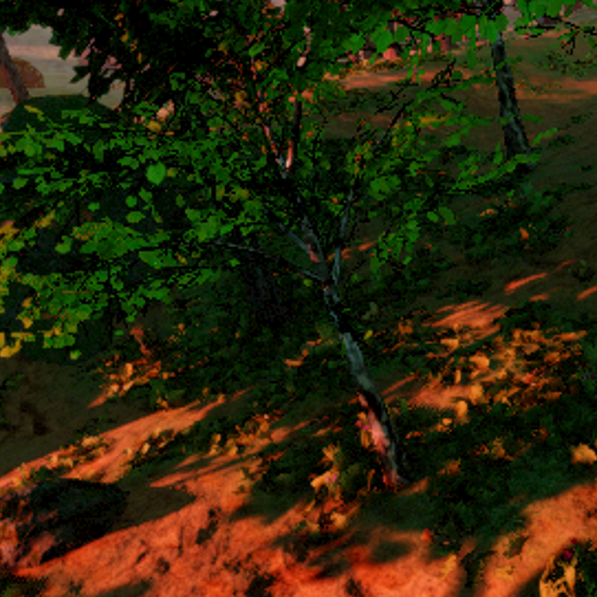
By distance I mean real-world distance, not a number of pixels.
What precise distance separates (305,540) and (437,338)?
158 inches

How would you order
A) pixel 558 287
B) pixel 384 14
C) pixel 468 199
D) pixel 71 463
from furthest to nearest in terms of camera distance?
pixel 468 199 > pixel 71 463 > pixel 558 287 > pixel 384 14

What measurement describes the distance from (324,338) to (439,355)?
8.10ft

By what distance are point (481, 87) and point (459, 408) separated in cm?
2033

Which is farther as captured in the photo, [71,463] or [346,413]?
[71,463]

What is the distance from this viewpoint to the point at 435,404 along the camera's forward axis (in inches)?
319

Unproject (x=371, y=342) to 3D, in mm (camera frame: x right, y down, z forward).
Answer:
(1194, 688, 10795)

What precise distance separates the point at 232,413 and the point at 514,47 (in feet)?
77.5

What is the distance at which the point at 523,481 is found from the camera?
20.9 ft

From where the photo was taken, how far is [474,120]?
20.3 feet

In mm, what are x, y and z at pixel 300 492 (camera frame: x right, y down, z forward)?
(79, 2088, 7574)

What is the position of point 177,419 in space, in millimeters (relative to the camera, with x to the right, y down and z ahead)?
(-1747, 1868, 11117)

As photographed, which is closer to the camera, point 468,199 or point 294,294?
point 294,294

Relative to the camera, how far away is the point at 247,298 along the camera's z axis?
14.7m

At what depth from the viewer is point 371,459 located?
7447 millimetres

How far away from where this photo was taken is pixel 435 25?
4.40m

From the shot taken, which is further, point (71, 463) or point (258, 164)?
point (71, 463)

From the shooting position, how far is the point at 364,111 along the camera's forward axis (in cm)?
2298

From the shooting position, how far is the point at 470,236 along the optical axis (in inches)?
525

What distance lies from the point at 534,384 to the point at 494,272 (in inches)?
178

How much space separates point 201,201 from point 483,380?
10.6 metres

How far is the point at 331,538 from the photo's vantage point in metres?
6.69

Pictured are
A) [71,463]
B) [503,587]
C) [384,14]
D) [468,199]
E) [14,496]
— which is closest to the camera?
[384,14]
